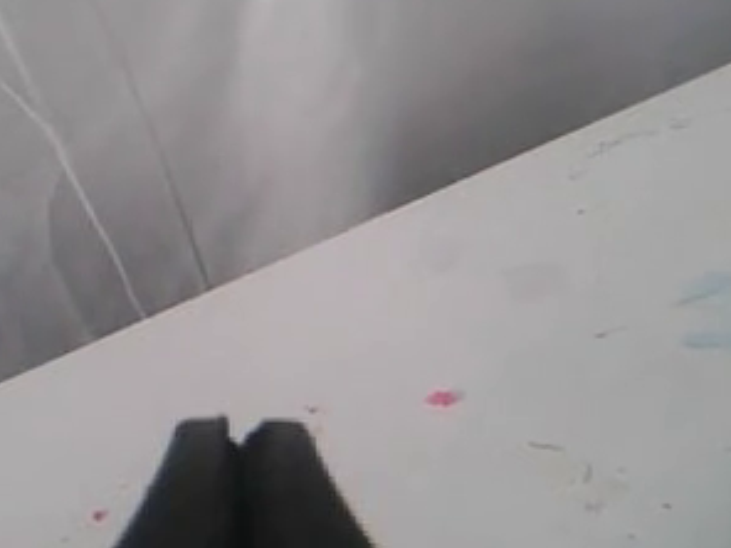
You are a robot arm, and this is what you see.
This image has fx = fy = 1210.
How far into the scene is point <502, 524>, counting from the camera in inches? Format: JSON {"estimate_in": 20.4}
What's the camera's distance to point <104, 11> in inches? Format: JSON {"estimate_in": 26.2}
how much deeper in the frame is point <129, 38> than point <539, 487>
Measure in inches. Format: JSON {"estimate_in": 5.9}
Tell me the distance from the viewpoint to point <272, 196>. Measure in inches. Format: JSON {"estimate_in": 30.2}
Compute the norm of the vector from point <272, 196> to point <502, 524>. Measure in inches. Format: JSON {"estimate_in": 12.3}
